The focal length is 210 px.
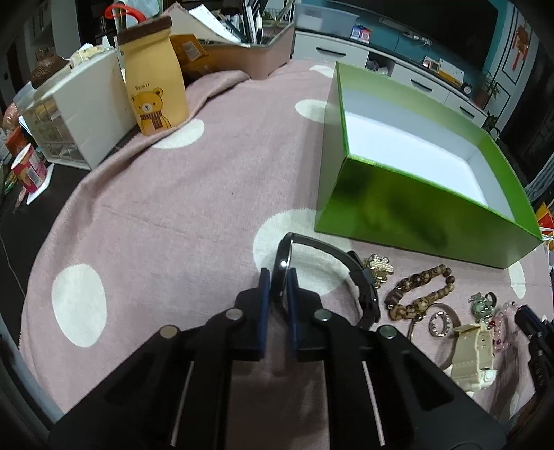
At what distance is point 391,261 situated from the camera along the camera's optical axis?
0.147 metres

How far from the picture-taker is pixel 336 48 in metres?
1.216

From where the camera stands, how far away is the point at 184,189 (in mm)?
168

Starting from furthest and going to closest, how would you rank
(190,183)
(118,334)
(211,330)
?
1. (190,183)
2. (118,334)
3. (211,330)

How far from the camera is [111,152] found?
0.643 feet

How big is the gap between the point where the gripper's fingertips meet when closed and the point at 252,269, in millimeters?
17

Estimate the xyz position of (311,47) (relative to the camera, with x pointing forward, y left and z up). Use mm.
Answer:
(1255, -272, 1358)

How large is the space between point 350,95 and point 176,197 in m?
0.246

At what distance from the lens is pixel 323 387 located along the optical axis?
3.83 inches

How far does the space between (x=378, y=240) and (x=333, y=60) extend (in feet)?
5.859

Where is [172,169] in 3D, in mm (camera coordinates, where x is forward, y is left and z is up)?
(179, 98, 47)

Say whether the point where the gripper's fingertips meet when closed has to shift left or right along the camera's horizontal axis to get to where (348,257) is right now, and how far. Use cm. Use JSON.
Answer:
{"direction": "right", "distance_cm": 4.5}

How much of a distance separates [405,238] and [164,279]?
0.175 m

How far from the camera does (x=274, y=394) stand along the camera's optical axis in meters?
0.094

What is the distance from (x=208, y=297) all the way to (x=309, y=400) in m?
0.092

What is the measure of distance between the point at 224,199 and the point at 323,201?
7.7 cm

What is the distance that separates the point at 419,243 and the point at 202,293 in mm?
163

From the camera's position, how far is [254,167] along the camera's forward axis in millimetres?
187

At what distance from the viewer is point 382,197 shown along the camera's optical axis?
0.365 feet

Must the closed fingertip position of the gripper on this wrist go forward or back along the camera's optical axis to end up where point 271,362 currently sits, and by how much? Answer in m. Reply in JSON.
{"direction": "back", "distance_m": 0.025}

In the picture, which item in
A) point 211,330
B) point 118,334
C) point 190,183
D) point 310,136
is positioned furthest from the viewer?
point 310,136

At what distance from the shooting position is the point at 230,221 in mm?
156

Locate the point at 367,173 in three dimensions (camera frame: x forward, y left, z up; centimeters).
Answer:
(10.0, -4.6, 2.3)

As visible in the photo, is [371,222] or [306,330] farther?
[371,222]

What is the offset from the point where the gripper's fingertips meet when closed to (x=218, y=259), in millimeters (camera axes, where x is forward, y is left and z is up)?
(8, 39, 8)

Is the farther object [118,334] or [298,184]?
[298,184]

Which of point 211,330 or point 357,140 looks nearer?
point 211,330
